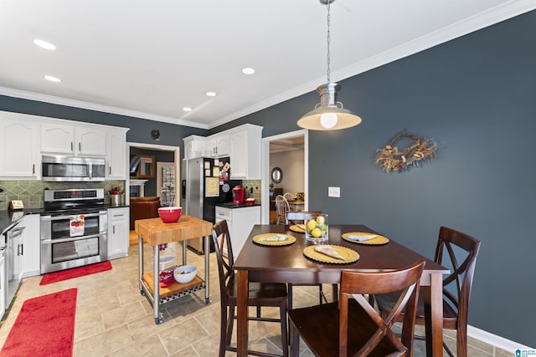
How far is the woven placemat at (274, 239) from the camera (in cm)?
166.9
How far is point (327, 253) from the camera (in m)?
1.361
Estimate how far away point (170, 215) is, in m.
2.342
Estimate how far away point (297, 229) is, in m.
2.064
